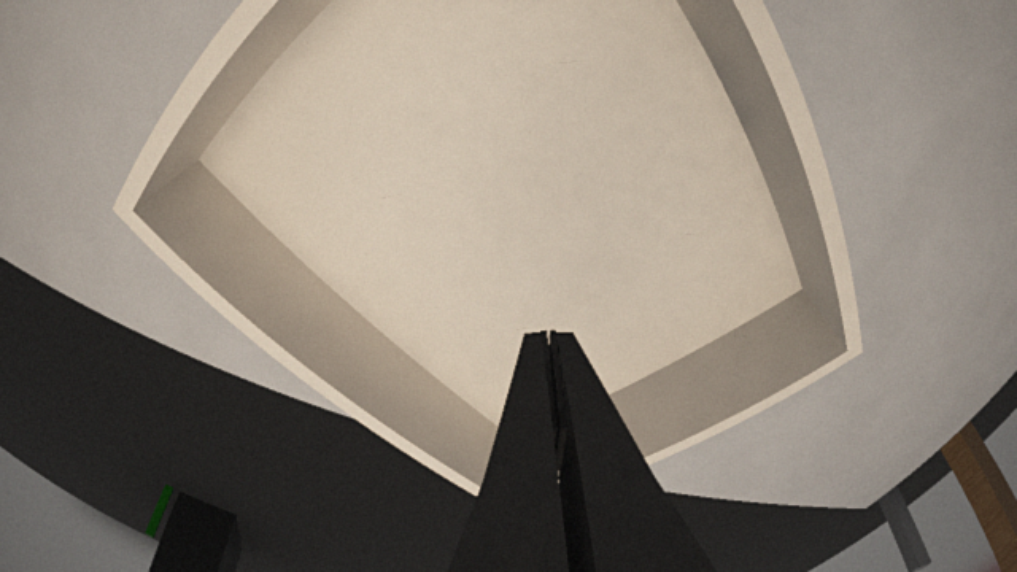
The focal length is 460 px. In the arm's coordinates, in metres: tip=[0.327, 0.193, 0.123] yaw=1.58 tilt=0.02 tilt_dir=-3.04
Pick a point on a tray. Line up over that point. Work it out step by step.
Tray: at (506, 208)
Spot straight below the gripper: (532, 219)
Offset right in the image ≈ -0.010 m
Offset up in the image ≈ 0.004 m
Image right, in the arm's axes = (cos(yaw), sin(yaw)) = (cos(1.58), sin(1.58)) = (-0.009, 1.000)
Image up, in the arm's axes = (-sin(yaw), cos(yaw)) = (-1.000, -0.009)
Move = offset right · image right + offset up · image up = -0.010 · (-0.009, 1.000) + 0.004 · (-1.000, -0.009) = (-0.004, -0.010) m
Target = tip + move = (0.327, 0.193) + (-0.004, -0.010) = (0.323, 0.183) m
Distance to move = √((-0.004)² + (-0.010)²) = 0.011 m
Lined up to begin with (within 0.02 m)? 0.011 < 0.02, so yes
